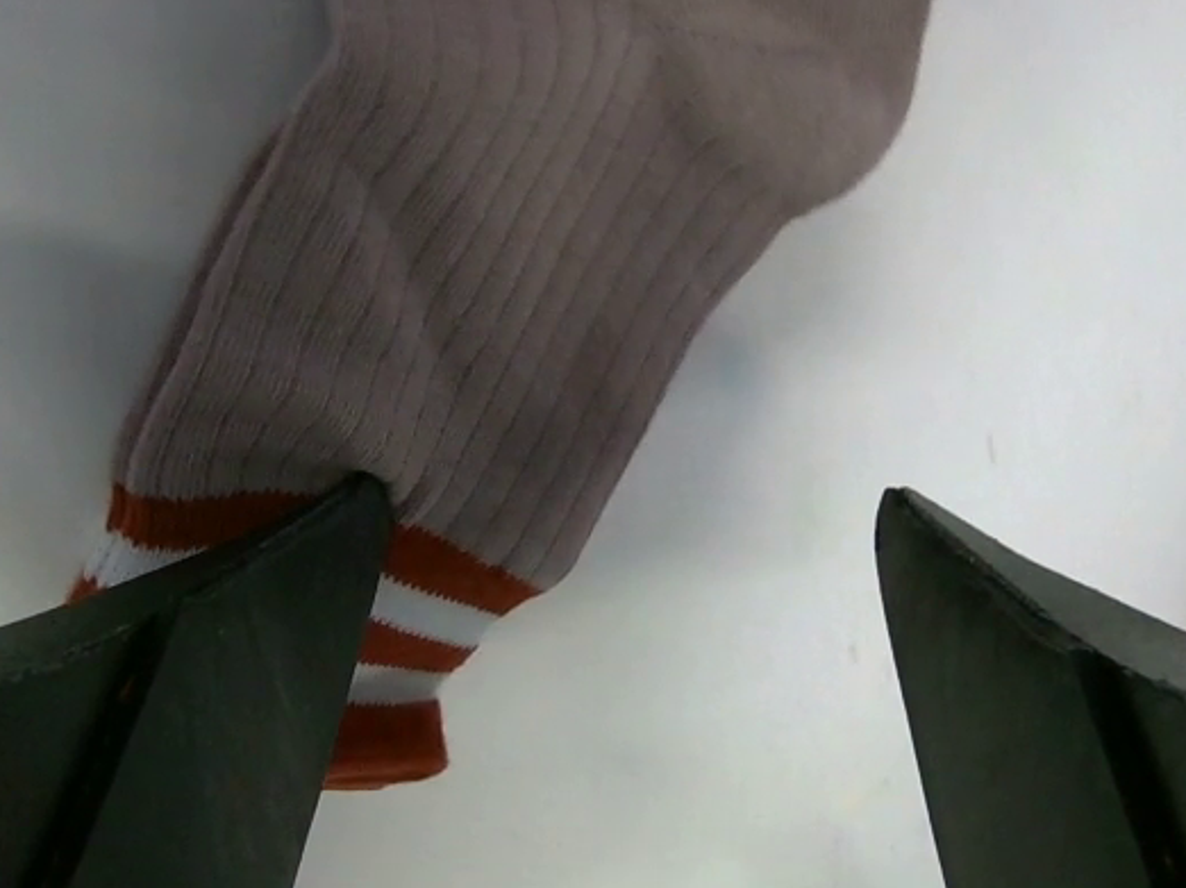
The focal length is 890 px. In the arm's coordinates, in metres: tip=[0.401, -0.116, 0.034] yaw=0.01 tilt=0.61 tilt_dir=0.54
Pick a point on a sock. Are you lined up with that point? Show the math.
Sock: pixel (612, 60)
Where the gripper would land if lowered vertically: (583, 450)
Gap right in the picture ≈ 0.010 m
Gap up in the picture ≈ 0.066 m
Picture right, in the arm's axes = (cos(yaw), sin(yaw)) = (cos(0.01), sin(0.01)) = (1.000, 0.010)
Picture up, in the arm's axes = (-sin(yaw), cos(yaw)) = (-0.010, 1.000)
Move = gap right · picture right + gap up · picture up = 0.010 · (1.000, 0.010) + 0.066 · (-0.010, 1.000) = (0.009, 0.066) m
New position = tip + move = (0.401, -0.116) + (0.009, 0.066) = (0.410, -0.050) m
Distance to move = √(0.009² + 0.066²) = 0.067 m
Lined up (within 0.02 m)? 0.067 ≥ 0.02, so no
